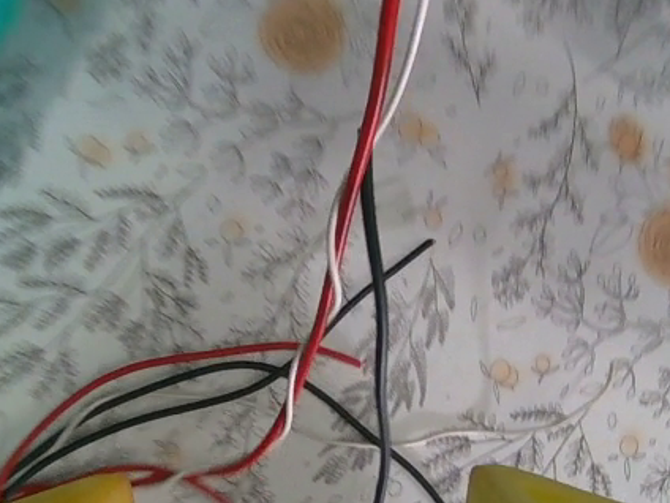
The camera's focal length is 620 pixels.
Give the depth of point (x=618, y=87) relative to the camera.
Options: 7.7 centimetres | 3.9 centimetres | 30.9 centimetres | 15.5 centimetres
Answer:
30.9 centimetres
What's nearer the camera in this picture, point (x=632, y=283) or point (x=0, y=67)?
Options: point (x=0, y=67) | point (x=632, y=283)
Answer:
point (x=0, y=67)
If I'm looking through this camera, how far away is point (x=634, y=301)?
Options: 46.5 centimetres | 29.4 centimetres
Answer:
29.4 centimetres
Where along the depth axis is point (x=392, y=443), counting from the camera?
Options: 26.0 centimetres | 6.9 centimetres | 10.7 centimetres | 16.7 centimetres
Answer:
26.0 centimetres
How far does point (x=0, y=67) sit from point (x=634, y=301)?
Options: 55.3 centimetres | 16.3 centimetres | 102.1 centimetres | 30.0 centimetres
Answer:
30.0 centimetres
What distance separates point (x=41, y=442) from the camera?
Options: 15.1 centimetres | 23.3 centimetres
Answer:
23.3 centimetres
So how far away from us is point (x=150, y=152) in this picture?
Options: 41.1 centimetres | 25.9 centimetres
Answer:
25.9 centimetres
